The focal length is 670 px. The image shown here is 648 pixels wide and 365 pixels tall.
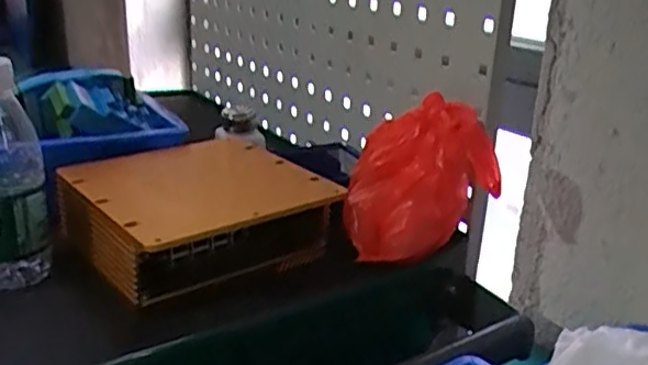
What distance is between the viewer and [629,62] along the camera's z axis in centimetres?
53.8

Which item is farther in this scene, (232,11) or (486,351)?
(232,11)

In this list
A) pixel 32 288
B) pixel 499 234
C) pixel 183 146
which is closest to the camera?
pixel 32 288

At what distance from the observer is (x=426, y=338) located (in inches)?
24.05

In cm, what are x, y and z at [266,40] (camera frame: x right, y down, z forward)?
(-7.3, -18.1, 84.4)

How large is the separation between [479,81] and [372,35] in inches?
5.74

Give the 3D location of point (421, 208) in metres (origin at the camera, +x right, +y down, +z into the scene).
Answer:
(0.081, 0.022, 0.557)

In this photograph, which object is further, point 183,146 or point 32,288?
point 183,146

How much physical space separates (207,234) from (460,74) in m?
0.270

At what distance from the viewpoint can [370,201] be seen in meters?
0.550

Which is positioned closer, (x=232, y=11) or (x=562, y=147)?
(x=562, y=147)

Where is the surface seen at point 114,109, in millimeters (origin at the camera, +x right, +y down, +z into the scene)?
(-196, -68, 624)

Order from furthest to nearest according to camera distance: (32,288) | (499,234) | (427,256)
(499,234) > (427,256) > (32,288)

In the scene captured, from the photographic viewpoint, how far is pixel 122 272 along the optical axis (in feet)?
1.519

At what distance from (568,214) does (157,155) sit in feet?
1.288

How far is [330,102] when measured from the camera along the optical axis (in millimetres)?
771

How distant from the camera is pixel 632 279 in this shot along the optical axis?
58.8 centimetres

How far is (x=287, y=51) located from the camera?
2.634 ft

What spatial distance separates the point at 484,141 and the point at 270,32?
1.282 ft

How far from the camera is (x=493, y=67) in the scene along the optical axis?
567 mm

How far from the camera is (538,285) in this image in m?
0.672

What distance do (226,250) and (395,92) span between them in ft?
0.886

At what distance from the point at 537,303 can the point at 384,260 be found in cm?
21.1
